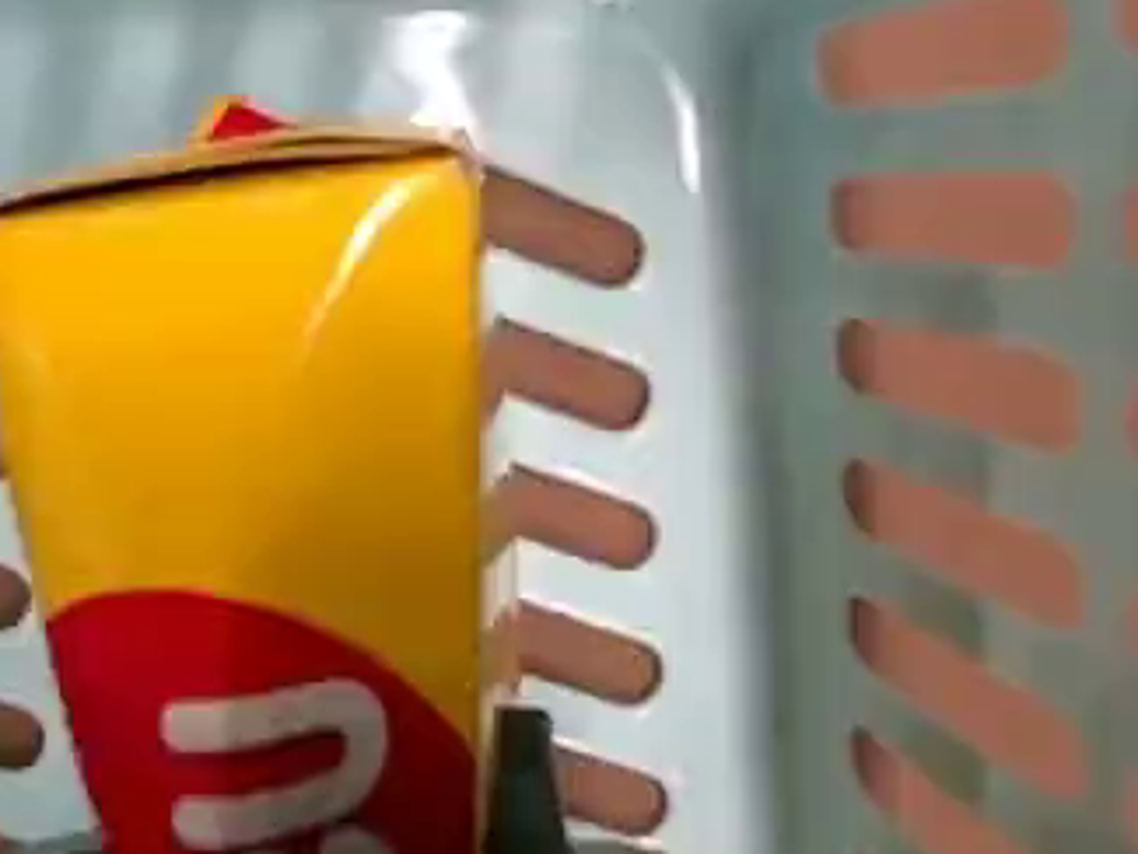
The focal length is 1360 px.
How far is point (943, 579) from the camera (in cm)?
16.5
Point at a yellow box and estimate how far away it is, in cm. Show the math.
Pixel: (222, 327)
Edges: (60, 676), (478, 607)
Size in the image = sqrt((478 - 60)^2 + (676 - 607)^2) = 424 px
True size ≈ 2.8 cm
Distance from the camera = focal length * true size / size in the image = 1360 * 2.8 / 424 = 9.0 cm
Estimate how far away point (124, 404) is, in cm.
8.6
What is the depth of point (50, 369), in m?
0.086
